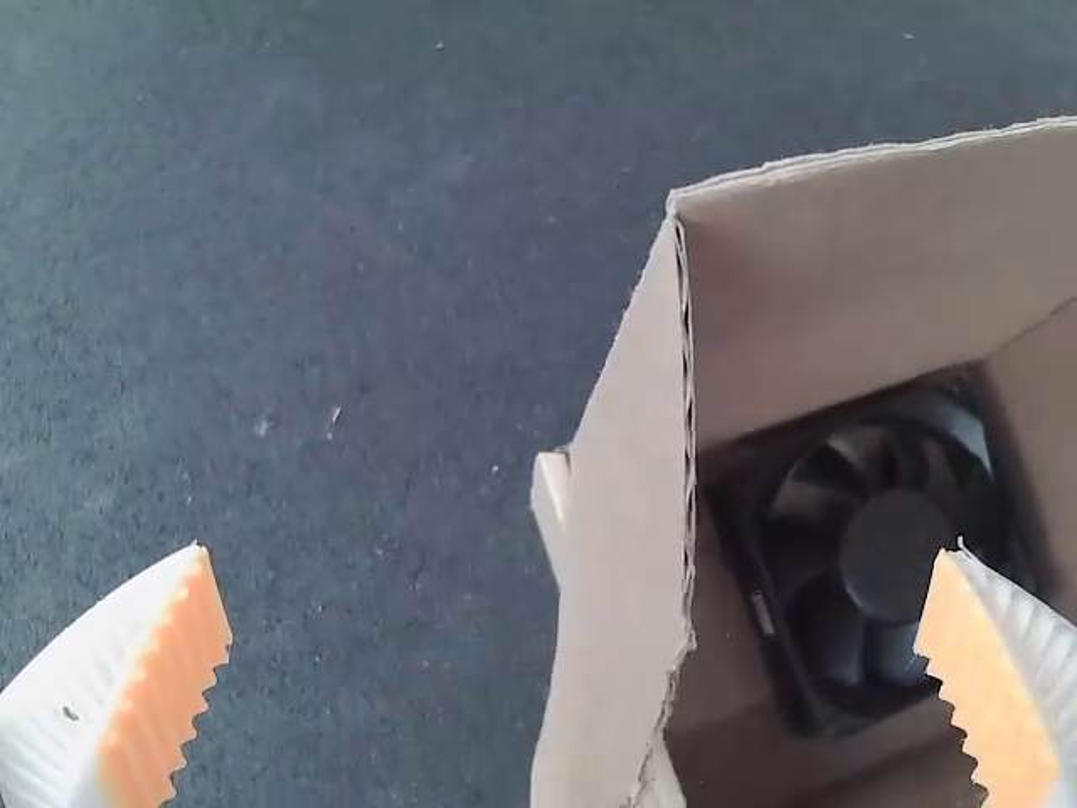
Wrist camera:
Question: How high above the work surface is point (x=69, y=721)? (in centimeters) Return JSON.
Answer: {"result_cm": 20.5}

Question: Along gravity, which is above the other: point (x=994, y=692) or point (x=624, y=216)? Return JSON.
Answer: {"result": "point (x=994, y=692)"}

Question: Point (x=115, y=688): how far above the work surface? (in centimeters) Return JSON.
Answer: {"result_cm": 19.9}

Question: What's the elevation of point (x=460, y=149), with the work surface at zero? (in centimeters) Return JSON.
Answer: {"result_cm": 0.0}

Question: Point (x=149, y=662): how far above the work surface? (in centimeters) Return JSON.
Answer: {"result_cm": 19.2}

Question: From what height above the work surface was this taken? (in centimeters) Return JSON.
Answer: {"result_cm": 29.9}

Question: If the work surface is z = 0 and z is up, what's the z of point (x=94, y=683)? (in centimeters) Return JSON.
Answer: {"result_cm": 19.9}

